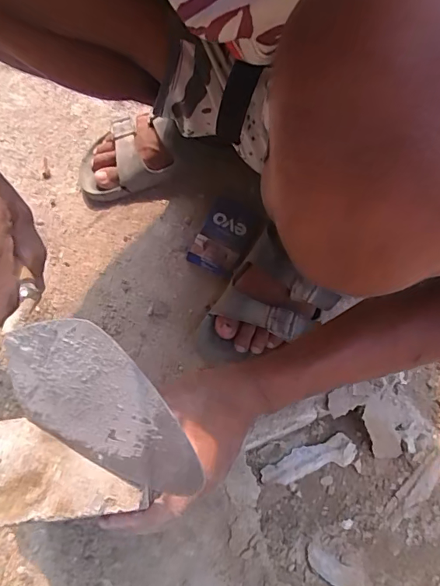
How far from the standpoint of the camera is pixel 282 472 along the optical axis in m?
0.54

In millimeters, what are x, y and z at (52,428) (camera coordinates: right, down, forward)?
(-105, 85, 279)

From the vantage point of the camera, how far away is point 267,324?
0.50m

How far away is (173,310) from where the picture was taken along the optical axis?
21.43 inches

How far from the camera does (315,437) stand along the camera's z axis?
1.816 feet

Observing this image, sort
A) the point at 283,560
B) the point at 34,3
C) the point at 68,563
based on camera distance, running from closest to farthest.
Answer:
the point at 34,3 → the point at 68,563 → the point at 283,560

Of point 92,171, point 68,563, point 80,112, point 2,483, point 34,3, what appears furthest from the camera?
point 80,112

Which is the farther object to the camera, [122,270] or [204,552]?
[122,270]

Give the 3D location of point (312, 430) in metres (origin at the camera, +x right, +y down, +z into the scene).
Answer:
(0.115, 0.172, 0.557)

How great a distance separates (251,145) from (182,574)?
436mm

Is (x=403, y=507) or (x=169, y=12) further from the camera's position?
(x=403, y=507)

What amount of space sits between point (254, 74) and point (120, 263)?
11.45 inches

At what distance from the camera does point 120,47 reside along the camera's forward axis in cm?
35.3

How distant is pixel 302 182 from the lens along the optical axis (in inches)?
6.27

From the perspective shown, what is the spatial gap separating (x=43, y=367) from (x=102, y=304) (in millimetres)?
284

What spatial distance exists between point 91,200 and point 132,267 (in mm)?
108

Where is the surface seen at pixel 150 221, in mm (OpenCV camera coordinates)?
(-91, -93, 587)

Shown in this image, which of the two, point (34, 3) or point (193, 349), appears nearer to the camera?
point (34, 3)

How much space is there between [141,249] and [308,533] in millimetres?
393

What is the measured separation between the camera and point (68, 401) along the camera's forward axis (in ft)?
0.87

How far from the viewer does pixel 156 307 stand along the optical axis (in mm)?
543

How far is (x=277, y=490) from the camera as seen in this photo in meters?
0.53

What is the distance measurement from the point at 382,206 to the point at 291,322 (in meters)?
0.36
